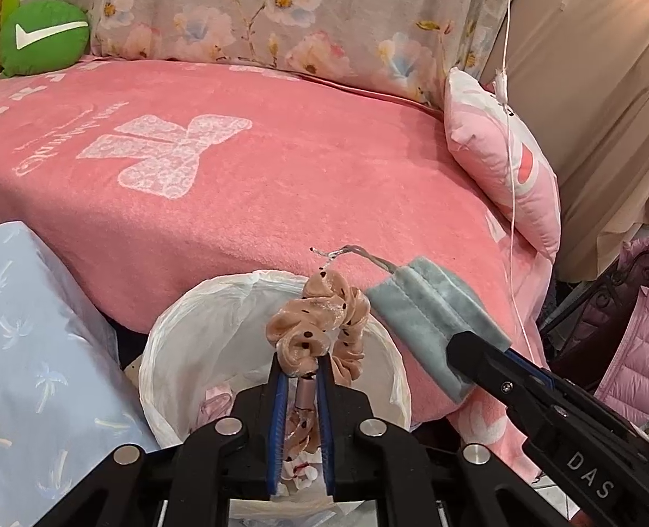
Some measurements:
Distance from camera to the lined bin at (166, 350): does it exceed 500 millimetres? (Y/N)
N.

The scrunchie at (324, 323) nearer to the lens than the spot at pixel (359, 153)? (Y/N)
Y.

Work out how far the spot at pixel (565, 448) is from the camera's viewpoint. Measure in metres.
0.071 metres.

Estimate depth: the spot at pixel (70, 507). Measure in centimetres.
3.9 centimetres.

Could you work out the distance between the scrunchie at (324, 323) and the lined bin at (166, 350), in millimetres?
233 millimetres.

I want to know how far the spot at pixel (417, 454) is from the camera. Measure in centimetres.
6.5 centimetres.

